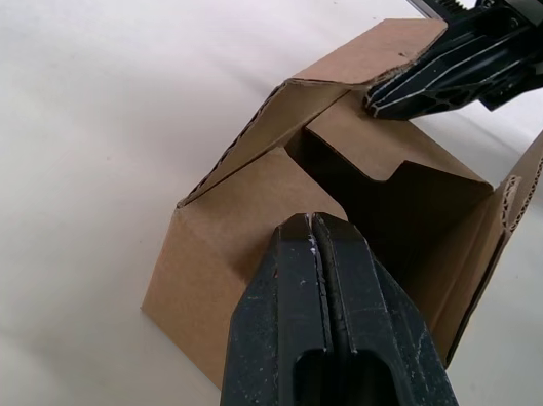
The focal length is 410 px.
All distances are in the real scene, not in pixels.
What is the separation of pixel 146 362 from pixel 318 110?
9.5 centimetres

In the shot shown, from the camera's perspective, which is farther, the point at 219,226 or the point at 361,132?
the point at 361,132

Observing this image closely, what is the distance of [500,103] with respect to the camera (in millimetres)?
176

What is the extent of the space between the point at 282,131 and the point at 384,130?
0.151ft

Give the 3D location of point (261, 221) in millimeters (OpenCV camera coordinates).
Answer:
(-3, 5, 101)

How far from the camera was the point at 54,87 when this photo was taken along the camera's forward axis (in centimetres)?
18.1

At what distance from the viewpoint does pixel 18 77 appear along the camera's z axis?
17.8cm

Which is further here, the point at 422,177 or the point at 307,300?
the point at 422,177

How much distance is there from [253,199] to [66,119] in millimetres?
112

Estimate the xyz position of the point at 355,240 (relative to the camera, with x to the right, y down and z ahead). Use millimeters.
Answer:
(16, 7, 76)

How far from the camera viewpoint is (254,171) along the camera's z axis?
0.113 metres

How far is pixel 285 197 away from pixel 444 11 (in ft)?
0.453

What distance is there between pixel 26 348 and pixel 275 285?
3.56 inches

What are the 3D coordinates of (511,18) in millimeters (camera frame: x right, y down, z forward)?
(99, -76, 163)

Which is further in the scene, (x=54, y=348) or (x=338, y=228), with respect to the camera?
(x=54, y=348)

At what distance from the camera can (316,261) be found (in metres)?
0.071

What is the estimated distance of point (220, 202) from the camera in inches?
4.01

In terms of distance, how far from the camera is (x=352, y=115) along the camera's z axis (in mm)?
142

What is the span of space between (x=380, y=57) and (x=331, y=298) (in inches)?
2.72

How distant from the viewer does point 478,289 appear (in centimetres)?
9.0

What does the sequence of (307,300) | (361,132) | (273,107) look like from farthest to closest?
(361,132), (273,107), (307,300)

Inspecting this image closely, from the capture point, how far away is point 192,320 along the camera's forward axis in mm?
110

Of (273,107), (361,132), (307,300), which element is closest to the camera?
(307,300)
